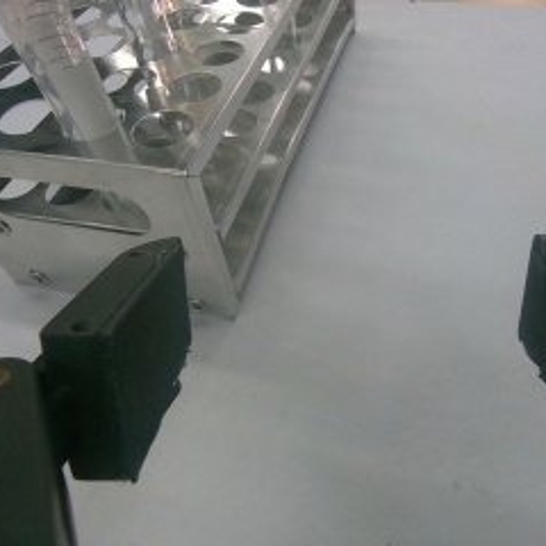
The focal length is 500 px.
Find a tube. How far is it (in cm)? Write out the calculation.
Pixel: (67, 78)
Endpoints: (34, 77), (83, 47)
Apparent size = √((83 - 34)² + (77 - 47)²) = 57 px
Actual size ≈ 1.6 cm
Depth = focal length · actual size / apparent size = 500 · 1.6 / 57 = 14.0 cm
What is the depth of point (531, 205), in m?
0.224
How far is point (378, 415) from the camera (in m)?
0.166
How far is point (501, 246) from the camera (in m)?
0.210
